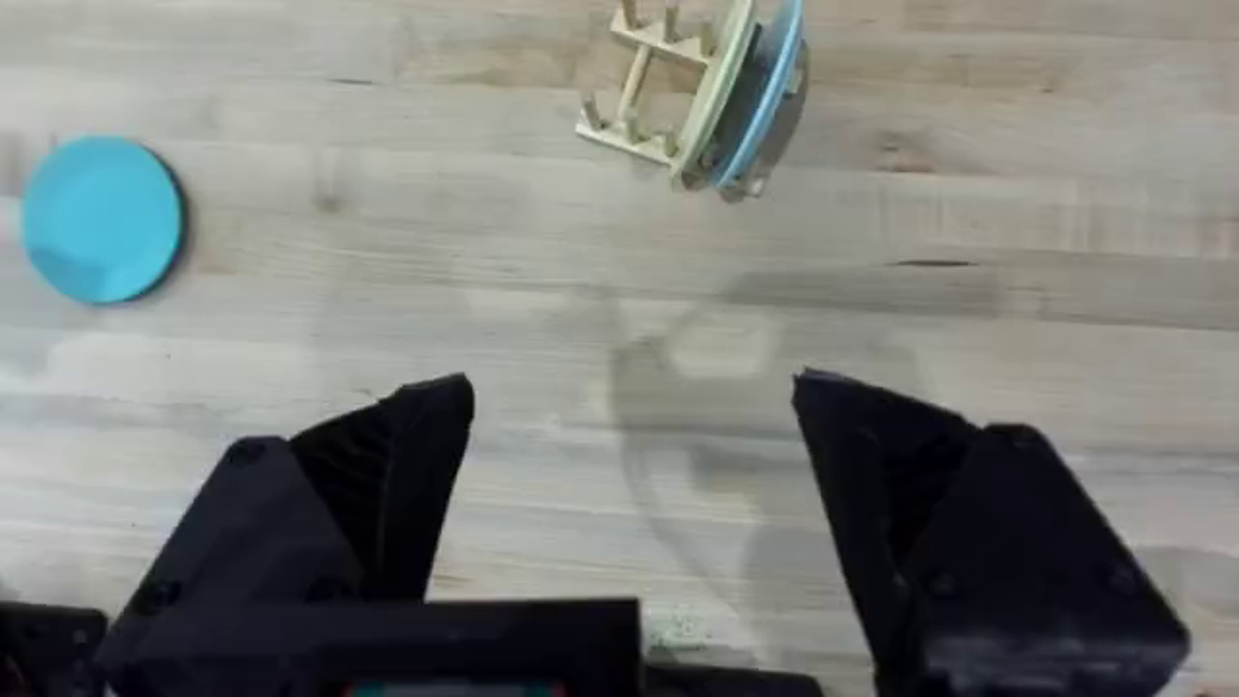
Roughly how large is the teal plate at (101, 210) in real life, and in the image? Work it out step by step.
Real span: about 11.4 cm
Edge pixels: (101, 138), (101, 303)
Span in the image = 303 - 138 = 165 px
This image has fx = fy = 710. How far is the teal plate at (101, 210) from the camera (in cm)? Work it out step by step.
Depth = focal length * real span / span in the image = 710 * 11.4 / 165 = 49.1 cm
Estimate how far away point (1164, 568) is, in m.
0.454
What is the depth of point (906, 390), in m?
0.462
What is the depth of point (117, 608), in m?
0.499
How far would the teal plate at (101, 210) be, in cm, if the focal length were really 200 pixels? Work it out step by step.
Depth = focal length * real span / span in the image = 200 * 11.4 / 165 = 13.8 cm
